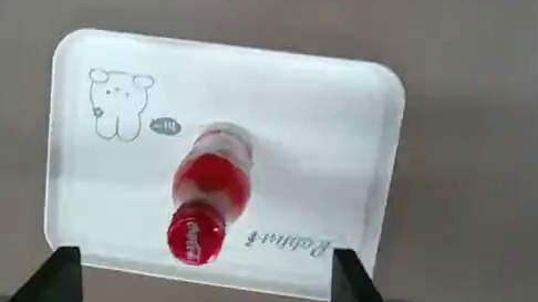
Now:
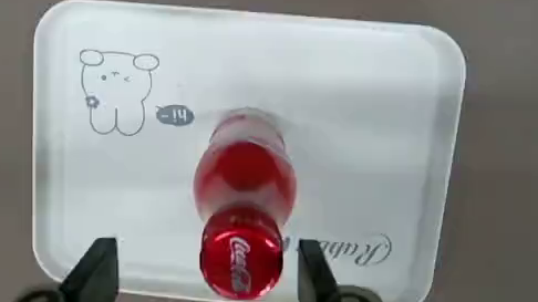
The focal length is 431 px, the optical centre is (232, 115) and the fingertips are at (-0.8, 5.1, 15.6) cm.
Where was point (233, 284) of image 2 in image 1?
[187, 255]
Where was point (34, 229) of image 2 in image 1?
[46, 213]
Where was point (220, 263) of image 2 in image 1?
[176, 239]
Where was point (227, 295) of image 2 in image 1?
[183, 263]
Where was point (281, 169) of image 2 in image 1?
[237, 177]
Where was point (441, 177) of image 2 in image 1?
[382, 185]
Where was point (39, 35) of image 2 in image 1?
[57, 56]
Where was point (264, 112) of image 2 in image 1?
[238, 127]
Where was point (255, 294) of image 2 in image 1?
[203, 262]
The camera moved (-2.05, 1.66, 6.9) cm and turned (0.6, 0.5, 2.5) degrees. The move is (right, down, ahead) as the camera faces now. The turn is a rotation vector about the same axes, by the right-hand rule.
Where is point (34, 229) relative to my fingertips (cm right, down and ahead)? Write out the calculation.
Same point in image 1: (46, 213)
Lens distortion: small
Without the rotation = (46, 213) rotated by (-0.6, -0.5, -2.5) degrees = (46, 226)
Shift in x = 46 - 34 = 12 px
Pixels from centre = 46 - 232 = -186 px
Depth = (focal length * move right - pixels from centre * move ahead) / shift = (431 * (-2.05) - (-186) * 6.9) / 12 = (-883.55 - (-1283.4)) / 12 = 399.85 / 12 = 33.3 cm
Right of the camera = (x - centre x) * depth / focal length = (34 - 232) * 33.3 / 431 = -15.3 cm
Down from the camera = (y - centre y) * depth / focal length = (229 - 115) * 33.3 / 431 = 8.8 cm
Offset = (right, down, depth) - fingertips = (-15.3, 8.8, 33.3) - (-0.8, 5.1, 15.6) = (-14.5, 3.7, 17.7) cm
Between the fingers? no
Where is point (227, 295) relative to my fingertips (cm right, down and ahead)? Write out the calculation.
Same point in image 1: (183, 263)
Lens distortion: small
Without the rotation = (183, 263) rotated by (-0.6, -0.5, -2.5) degrees = (186, 270)
Shift in x = 186 - 227 = -41 px
Pixels from centre = 186 - 232 = -46 px
Depth = (focal length * move right - pixels from centre * move ahead) / shift = (431 * (-2.05) - (-46) * 6.9) / (-41) = (-883.55 - (-317.4)) / (-41) = -566.15 / (-41) = 13.8 cm
Right of the camera = (x - centre x) * depth / focal length = (227 - 232) * 13.8 / 431 = -0.2 cm
Down from the camera = (y - centre y) * depth / focal length = (295 - 115) * 13.8 / 431 = 5.8 cm
Offset = (right, down, depth) - fingertips = (-0.2, 5.8, 13.8) - (-0.8, 5.1, 15.6) = (0.6, 0.7, -1.8) cm
Between the fingers? yes
